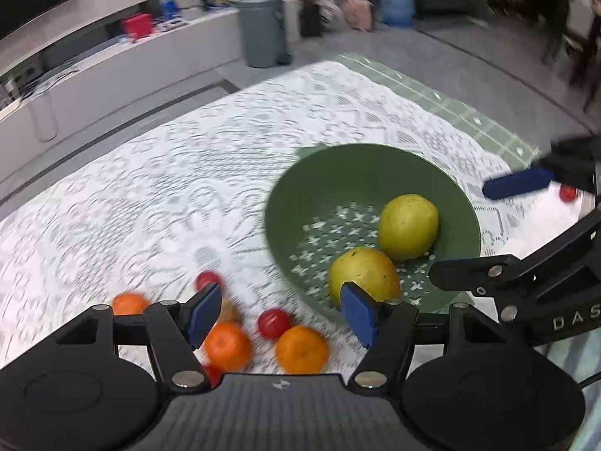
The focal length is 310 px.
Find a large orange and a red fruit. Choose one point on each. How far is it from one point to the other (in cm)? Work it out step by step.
Large orange: at (127, 302), depth ~ 27.0 cm
Red fruit: at (273, 321), depth ~ 26.4 cm
Difference in the image plane ~ 14.3 cm
Depth difference = 27.0 - 26.4 = 0.6 cm
Total distance = sqrt(difference in the image plane**2 + depth difference**2) = sqrt(14.3**2 + 0.6**2) = 14.3 cm
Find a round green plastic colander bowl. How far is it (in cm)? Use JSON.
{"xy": [324, 208], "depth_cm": 35.0}
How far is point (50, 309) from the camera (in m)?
0.31
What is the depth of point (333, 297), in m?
0.27
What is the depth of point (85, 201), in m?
0.43
